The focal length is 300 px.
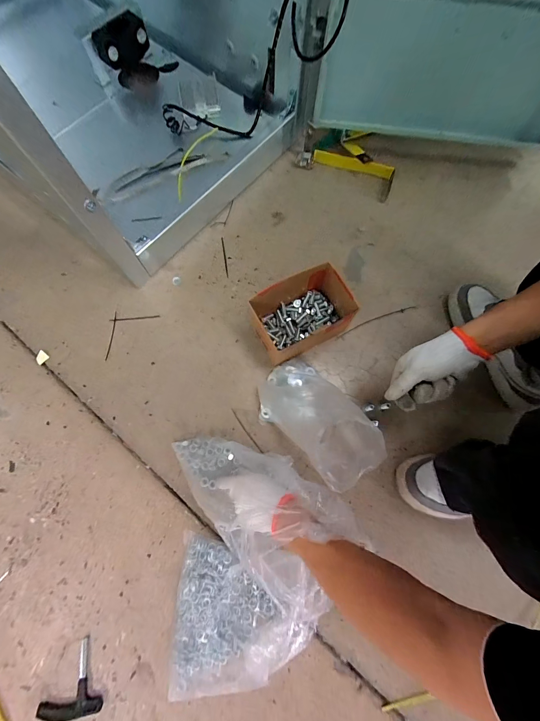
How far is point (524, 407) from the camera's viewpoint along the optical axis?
1.885ft

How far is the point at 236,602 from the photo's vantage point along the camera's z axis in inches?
20.04

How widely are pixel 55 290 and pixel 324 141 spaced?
760 millimetres

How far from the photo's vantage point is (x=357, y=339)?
0.645 metres

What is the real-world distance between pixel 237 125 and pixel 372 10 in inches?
14.99

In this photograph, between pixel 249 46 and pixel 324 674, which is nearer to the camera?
pixel 324 674

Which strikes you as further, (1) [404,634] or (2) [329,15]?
(2) [329,15]

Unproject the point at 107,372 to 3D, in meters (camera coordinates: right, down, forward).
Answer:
(-0.339, 0.026, 0.616)

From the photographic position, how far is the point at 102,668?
1.623ft

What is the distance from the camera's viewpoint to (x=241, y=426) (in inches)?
23.48

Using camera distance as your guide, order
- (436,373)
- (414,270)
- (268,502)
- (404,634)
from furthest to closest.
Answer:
(414,270), (268,502), (436,373), (404,634)

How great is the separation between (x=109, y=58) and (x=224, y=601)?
123.1 centimetres

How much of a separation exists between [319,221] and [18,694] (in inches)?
42.07

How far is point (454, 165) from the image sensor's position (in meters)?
0.757

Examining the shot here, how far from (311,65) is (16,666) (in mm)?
1210

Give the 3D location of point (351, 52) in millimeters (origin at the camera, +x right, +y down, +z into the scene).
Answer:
(177, -667, 640)

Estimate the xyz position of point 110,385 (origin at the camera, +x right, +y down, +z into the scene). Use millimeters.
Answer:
(-330, 52, 610)

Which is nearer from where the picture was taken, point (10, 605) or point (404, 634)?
point (404, 634)

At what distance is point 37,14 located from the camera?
97.5 cm

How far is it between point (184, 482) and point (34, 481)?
0.287 meters

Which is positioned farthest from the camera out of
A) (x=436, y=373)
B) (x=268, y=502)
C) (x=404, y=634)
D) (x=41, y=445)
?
(x=41, y=445)

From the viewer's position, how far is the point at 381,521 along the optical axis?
0.551 m

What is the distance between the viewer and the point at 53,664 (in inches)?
19.50
